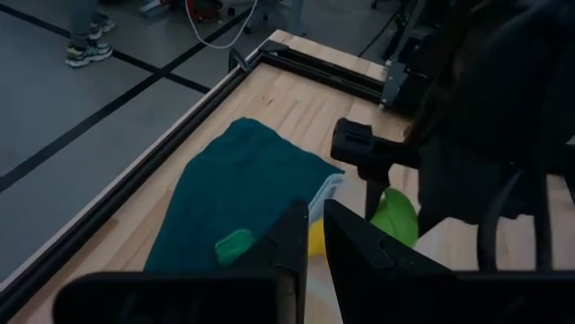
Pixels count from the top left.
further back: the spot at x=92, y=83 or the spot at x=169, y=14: spot at x=169, y=14
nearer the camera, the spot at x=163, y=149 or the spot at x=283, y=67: spot at x=163, y=149
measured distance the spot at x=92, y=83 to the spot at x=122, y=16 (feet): 3
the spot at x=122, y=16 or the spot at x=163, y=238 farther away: spot at x=122, y=16
